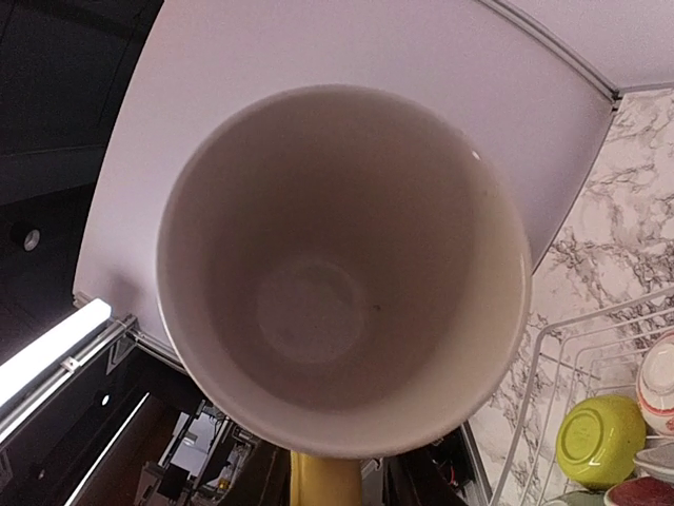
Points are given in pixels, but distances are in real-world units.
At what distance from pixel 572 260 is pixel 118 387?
4455 millimetres

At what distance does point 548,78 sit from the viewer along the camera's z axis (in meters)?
0.590

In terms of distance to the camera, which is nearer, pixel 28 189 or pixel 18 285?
pixel 28 189

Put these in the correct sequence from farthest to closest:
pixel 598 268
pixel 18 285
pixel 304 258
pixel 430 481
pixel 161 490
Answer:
pixel 161 490
pixel 18 285
pixel 598 268
pixel 304 258
pixel 430 481

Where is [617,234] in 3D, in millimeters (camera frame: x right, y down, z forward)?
(446, -25, 436)

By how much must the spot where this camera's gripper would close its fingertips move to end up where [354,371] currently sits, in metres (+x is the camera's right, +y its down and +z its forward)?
(0.006, -0.019, 0.001)

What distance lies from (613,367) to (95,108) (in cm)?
308.5

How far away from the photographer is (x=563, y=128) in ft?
2.010

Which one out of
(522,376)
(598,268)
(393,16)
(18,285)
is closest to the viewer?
(598,268)

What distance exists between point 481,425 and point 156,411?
4181 mm

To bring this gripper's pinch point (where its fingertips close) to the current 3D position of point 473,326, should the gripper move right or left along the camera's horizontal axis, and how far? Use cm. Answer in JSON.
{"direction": "right", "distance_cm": 3.1}

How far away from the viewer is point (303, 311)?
0.111m

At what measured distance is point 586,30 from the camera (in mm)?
452

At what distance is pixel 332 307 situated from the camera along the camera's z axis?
11.2 cm

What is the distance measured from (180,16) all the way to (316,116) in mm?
748

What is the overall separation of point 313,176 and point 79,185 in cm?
308.1

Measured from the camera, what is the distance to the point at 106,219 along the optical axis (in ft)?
2.383

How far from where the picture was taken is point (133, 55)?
230.9 centimetres

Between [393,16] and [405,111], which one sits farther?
[393,16]

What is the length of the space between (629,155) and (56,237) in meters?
3.389

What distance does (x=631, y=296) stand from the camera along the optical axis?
36.6cm

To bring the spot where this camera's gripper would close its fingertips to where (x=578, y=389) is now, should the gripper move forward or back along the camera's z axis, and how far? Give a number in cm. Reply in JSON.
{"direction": "forward", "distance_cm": 29.3}

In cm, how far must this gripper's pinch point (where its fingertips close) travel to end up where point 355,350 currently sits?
2.6

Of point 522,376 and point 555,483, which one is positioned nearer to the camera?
point 555,483

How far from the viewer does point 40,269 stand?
7.678 ft

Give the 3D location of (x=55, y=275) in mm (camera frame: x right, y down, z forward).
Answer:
(-2372, 217, 2541)

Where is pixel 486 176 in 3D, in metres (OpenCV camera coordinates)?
(0.034, -0.016, 0.071)
